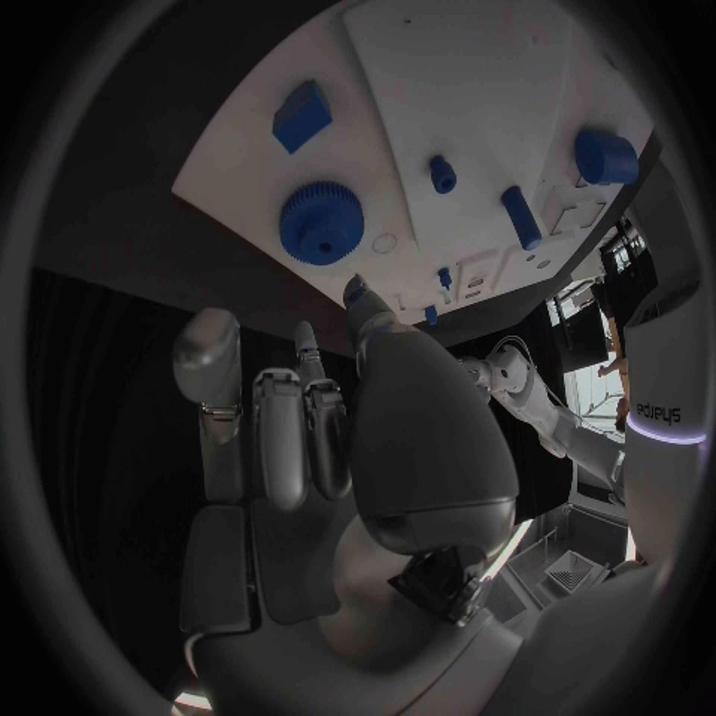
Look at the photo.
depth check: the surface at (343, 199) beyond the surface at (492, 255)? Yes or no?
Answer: No
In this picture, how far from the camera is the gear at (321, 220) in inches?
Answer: It's 4.5 inches away.
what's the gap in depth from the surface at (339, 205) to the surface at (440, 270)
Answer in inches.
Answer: 4.4 inches.
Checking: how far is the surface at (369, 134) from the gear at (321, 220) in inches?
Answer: 2.0 inches or so.
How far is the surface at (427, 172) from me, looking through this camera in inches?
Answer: Estimated at 3.7 inches.
